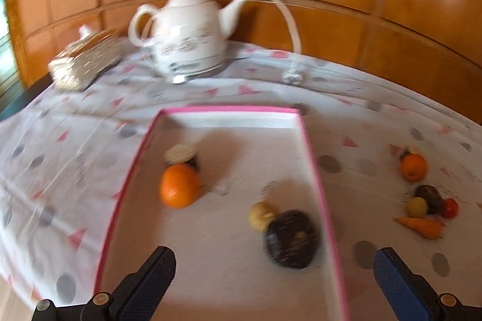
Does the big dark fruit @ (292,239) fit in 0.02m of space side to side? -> no
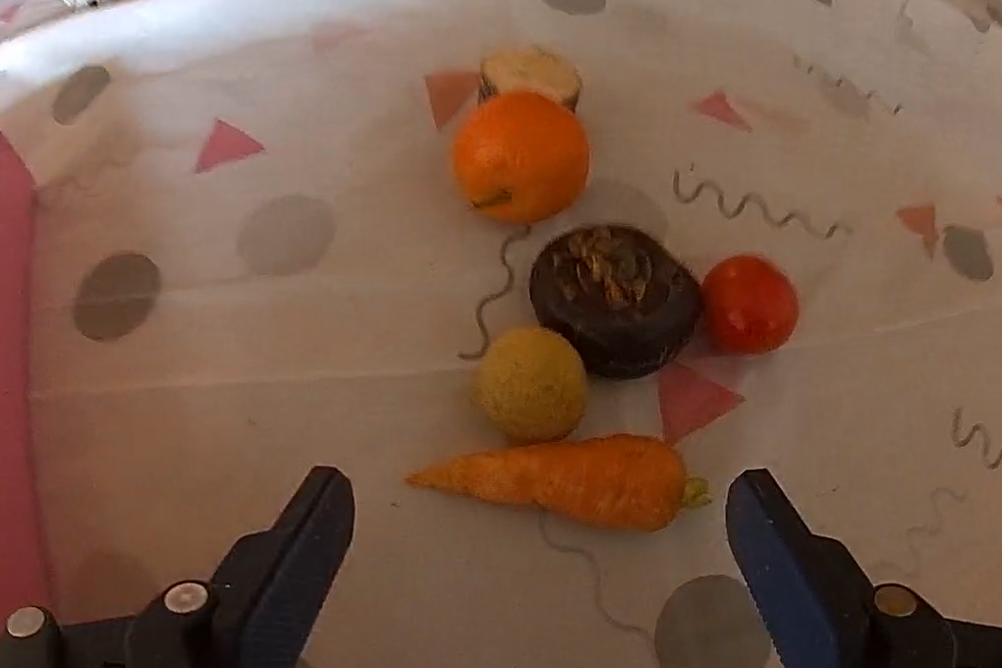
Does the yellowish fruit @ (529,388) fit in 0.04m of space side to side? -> yes
